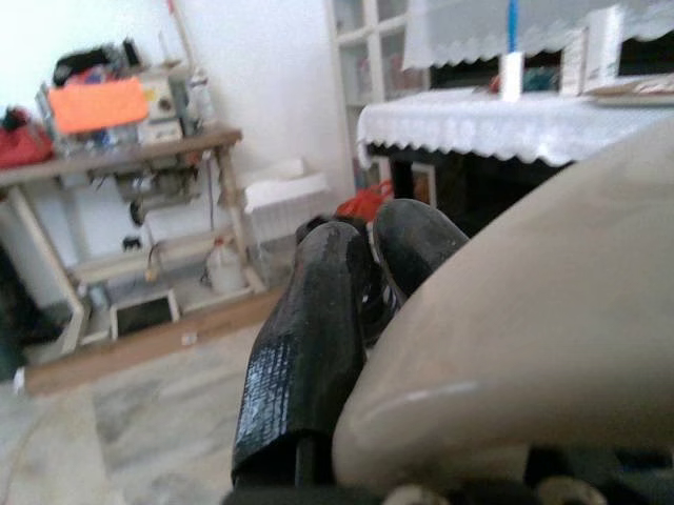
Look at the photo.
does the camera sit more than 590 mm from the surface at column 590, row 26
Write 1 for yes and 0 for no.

1

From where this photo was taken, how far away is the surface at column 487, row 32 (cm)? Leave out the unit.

114

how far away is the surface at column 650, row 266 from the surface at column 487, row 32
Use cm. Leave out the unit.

128

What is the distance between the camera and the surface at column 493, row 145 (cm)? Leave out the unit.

91

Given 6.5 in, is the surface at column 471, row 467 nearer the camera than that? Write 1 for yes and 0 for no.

1

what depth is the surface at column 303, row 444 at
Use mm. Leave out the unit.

86

